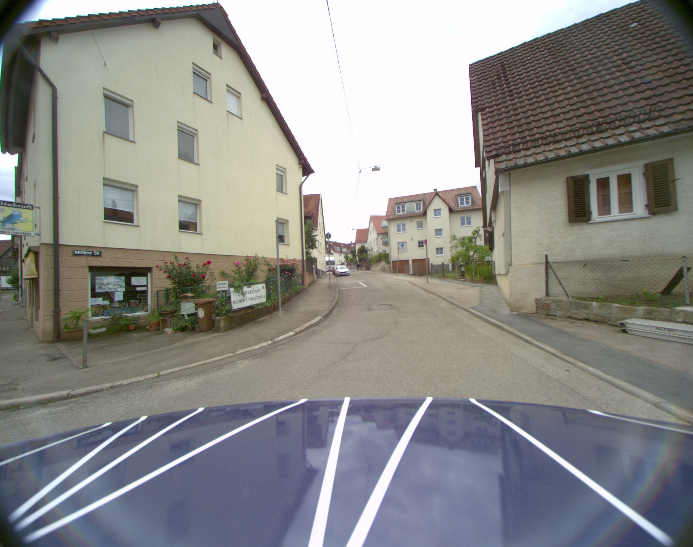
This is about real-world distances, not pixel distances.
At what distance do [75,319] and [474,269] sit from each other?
1677cm

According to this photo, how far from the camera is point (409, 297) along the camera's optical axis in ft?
37.6

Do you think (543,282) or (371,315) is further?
(371,315)

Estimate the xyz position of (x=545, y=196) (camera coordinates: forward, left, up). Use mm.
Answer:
(6128, -4982, 2011)

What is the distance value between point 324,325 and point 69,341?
722 cm

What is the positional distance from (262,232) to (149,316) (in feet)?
19.9

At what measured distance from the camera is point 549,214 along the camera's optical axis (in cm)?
604

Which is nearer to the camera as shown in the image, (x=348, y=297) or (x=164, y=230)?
(x=164, y=230)

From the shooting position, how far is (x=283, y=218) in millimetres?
13895

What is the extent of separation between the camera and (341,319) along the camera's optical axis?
7.98 m

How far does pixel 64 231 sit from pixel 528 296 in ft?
43.2

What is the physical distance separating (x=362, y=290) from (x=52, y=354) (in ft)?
40.9

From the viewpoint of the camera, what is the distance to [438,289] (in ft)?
41.9

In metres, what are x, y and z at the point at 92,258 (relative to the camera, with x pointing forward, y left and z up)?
(7.65, 8.03, 0.54)

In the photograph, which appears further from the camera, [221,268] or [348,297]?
[348,297]

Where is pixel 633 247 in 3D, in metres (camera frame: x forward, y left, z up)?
(5.36, -6.29, 0.62)

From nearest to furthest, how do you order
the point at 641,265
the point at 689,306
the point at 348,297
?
the point at 689,306
the point at 641,265
the point at 348,297

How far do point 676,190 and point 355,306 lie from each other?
8844 millimetres

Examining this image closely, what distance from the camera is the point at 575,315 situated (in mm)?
5303

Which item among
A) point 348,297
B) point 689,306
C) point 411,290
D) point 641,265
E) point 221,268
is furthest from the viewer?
point 411,290

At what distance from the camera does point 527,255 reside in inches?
247

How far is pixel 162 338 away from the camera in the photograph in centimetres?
706

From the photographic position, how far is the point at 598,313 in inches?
194
